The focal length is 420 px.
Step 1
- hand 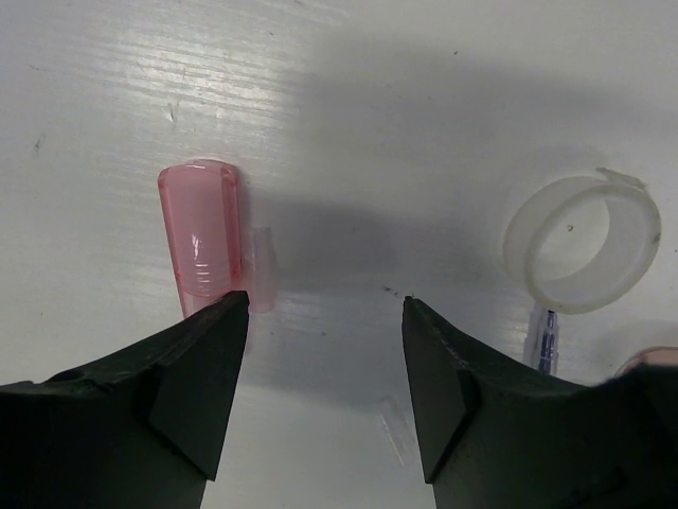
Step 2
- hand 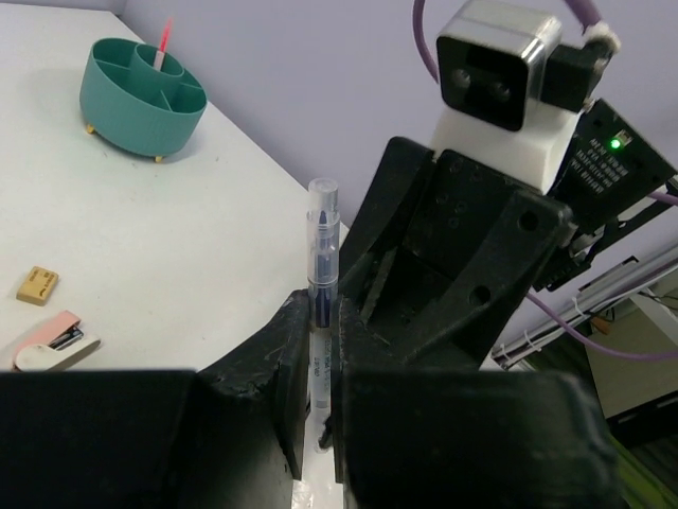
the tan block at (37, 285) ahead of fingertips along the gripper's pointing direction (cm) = 13
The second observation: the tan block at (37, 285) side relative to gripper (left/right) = left
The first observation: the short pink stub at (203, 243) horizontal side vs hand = left
